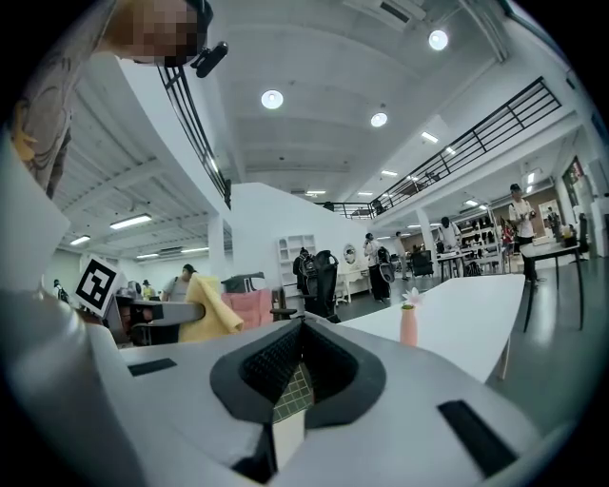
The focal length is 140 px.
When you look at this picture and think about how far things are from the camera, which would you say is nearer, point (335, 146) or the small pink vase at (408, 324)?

Looks like the small pink vase at (408, 324).

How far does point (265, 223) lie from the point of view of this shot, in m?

About 3.50 meters.

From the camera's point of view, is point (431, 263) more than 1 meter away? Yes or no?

Yes

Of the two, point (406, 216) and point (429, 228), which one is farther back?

point (406, 216)

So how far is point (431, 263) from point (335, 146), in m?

Just about 5.67 meters.

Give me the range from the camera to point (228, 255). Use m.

4.56 meters.

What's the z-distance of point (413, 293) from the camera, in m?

Its depth is about 0.34 meters.

